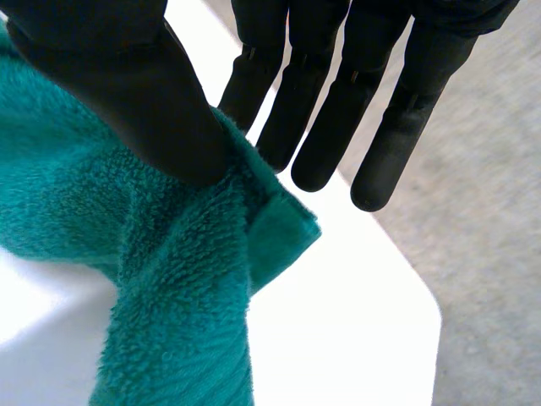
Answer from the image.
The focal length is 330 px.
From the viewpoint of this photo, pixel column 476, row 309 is 25.7 in away.
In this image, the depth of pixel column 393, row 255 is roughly 26.2 in.
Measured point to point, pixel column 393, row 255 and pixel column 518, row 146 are 11.2 in apart.
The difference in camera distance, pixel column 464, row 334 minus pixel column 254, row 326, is 13.1 in.
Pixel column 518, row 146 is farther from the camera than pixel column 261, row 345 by 8.1 in.
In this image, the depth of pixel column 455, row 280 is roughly 25.9 in.
